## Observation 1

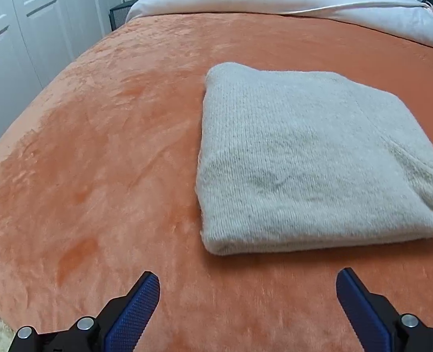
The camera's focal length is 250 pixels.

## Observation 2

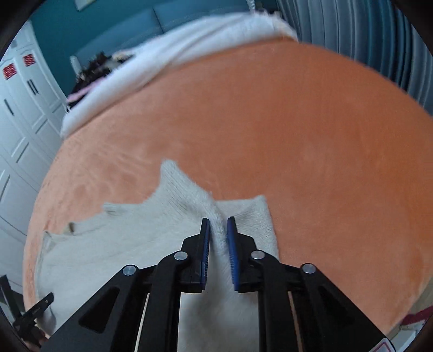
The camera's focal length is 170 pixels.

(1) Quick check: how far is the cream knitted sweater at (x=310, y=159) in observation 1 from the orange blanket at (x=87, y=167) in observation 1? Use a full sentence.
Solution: The vector from the cream knitted sweater at (x=310, y=159) in observation 1 to the orange blanket at (x=87, y=167) in observation 1 has a length of 241 mm.
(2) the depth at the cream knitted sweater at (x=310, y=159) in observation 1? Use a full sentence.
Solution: The picture puts the cream knitted sweater at (x=310, y=159) in observation 1 at a depth of 188 mm.
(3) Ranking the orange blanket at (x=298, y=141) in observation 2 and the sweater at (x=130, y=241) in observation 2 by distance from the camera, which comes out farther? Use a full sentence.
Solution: Of the pair the orange blanket at (x=298, y=141) in observation 2 and the sweater at (x=130, y=241) in observation 2, the one farther out is the orange blanket.
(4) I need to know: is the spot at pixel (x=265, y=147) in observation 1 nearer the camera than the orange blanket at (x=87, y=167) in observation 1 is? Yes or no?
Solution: Yes
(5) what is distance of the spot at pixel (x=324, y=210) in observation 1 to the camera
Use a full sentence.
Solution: Along the camera's viewing axis, the spot at pixel (x=324, y=210) in observation 1 is 167 mm out.
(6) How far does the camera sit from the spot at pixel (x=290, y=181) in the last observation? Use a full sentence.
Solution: The distance between the lens and the spot at pixel (x=290, y=181) in the last observation is 209 mm.
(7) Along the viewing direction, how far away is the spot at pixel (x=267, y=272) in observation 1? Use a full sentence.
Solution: In camera coordinates, the spot at pixel (x=267, y=272) in observation 1 has a depth of 174 mm.
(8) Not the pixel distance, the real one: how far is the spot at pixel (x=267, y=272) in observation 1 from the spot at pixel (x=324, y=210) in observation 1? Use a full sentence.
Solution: Going straight from the spot at pixel (x=267, y=272) in observation 1 to the spot at pixel (x=324, y=210) in observation 1 covers 64 mm.
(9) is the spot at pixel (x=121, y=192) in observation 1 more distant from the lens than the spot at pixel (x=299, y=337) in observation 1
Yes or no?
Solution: Yes
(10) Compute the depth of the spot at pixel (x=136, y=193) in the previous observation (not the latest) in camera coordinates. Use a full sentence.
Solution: The scene depth at the spot at pixel (x=136, y=193) in the previous observation (not the latest) is 228 mm.
